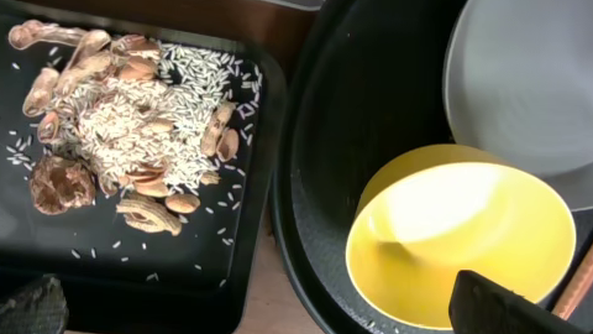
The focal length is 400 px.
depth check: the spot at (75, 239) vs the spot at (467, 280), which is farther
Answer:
My answer is the spot at (75, 239).
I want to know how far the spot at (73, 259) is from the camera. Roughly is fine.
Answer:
The spot at (73, 259) sits about 26 centimetres away.
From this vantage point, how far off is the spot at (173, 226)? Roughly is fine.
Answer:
I'd say 26 centimetres.
